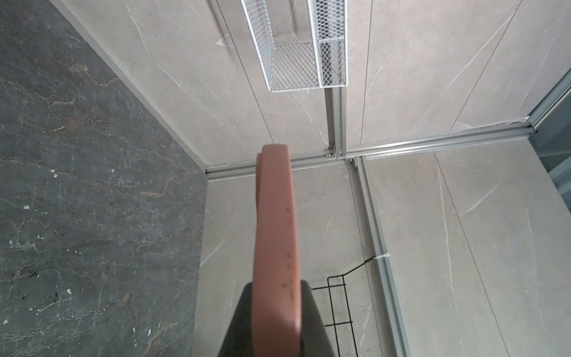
Q: I'm trying to figure out if the case at (275,250) or the spot at (111,354) is closer to the camera. Which? Reply in plain English.
A: Comparing how far the case at (275,250) and the spot at (111,354) are from the camera, the nearer is the case at (275,250).
Q: The case at (275,250) from the spot at (339,227), distance? Reply in plain English.
A: The actual distance between the case at (275,250) and the spot at (339,227) is close to 29.9 inches.
Q: Depth reading at the spot at (339,227)? Reply in plain English.
A: Measured from the camera, the spot at (339,227) is 32.2 inches away.
